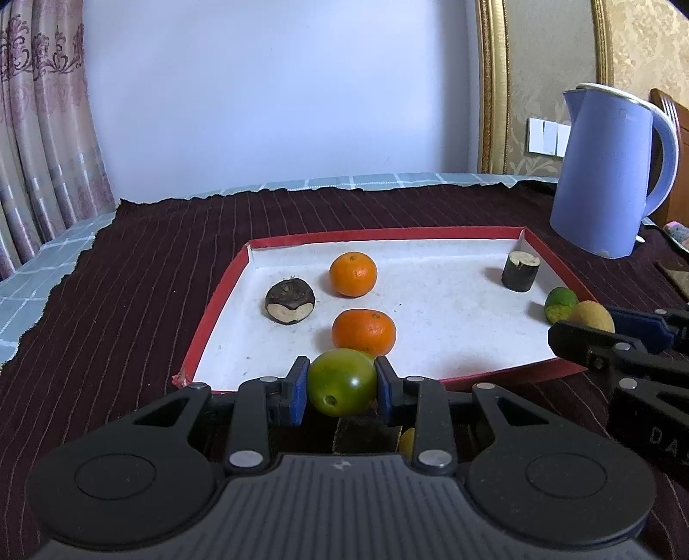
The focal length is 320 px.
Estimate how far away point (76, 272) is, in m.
0.379
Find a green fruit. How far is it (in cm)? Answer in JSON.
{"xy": [340, 380], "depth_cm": 12.4}
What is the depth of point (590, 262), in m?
0.313
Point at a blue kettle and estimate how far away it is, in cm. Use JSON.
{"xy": [601, 205], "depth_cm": 30.7}
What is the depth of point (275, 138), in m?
0.816
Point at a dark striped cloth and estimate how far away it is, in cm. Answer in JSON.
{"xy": [108, 343], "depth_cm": 25.4}
